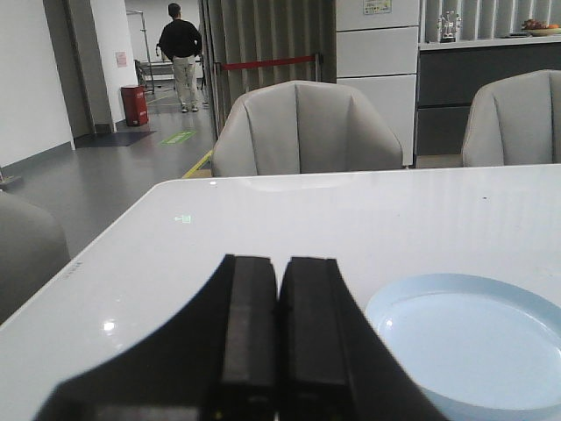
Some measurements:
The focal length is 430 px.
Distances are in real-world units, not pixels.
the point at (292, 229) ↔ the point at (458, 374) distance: 34.0 cm
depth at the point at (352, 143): 114.1 cm
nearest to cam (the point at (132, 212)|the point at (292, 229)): The point at (292, 229)
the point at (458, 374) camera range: 35.4 cm
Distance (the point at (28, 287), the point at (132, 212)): 19.8 cm
